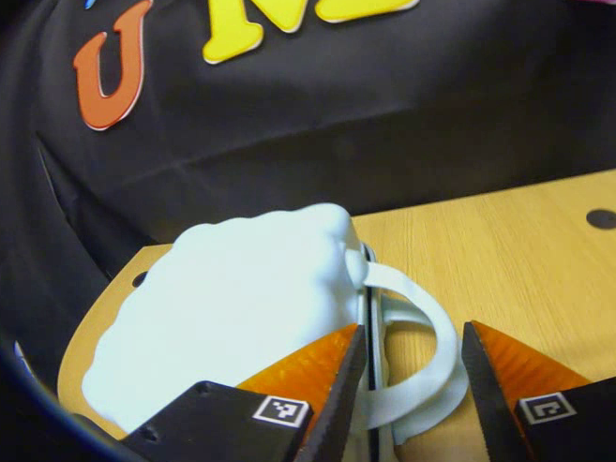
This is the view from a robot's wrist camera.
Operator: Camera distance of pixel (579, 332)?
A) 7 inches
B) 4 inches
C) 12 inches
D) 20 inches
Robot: A) 7 inches
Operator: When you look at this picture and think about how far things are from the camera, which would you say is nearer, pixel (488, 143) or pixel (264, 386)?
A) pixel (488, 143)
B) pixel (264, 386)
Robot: B) pixel (264, 386)
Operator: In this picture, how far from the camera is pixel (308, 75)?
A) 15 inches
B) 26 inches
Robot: A) 15 inches
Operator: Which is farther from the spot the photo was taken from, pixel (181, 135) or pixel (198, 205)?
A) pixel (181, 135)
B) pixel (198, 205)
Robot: B) pixel (198, 205)
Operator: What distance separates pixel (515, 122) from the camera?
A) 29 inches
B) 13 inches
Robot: B) 13 inches
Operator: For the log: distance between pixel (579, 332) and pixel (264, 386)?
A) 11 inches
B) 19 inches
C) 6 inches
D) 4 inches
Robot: A) 11 inches
